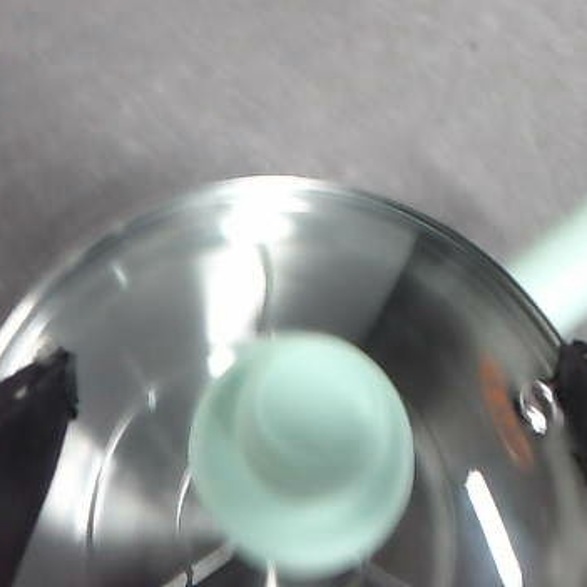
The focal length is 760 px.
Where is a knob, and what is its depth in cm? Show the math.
Pixel: (301, 455)
Opposite edges: (213, 381), (394, 528)
Size in the image = sqrt((394 - 213)^2 + (528 - 381)^2) = 233 px
Actual size ≈ 4.8 cm
Depth = focal length * actual size / size in the image = 760 * 4.8 / 233 = 15.7 cm
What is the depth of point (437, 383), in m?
0.209
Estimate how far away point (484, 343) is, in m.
0.206
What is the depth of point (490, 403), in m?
0.201
